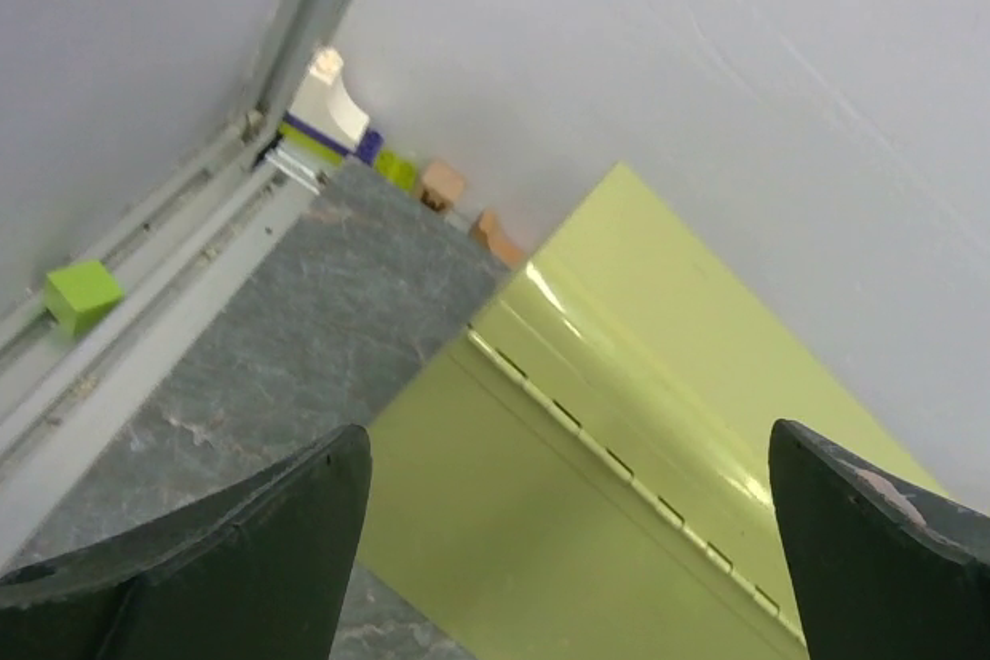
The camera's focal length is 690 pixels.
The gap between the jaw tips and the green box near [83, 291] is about 321 millimetres.
